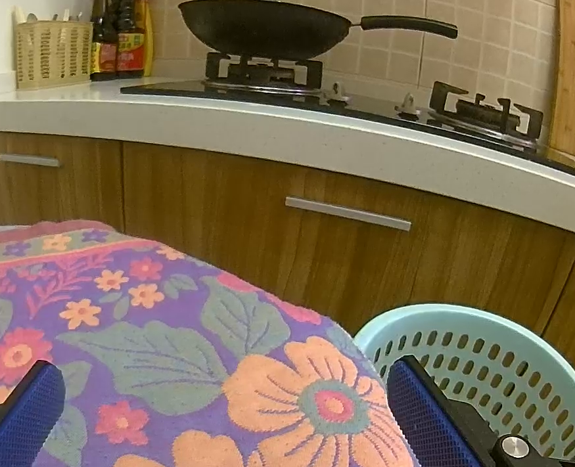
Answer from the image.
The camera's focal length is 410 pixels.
Can you see a floral cloth? Yes or no? -> yes
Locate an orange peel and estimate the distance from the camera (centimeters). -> I can't answer that: there isn't an orange peel in the photo.
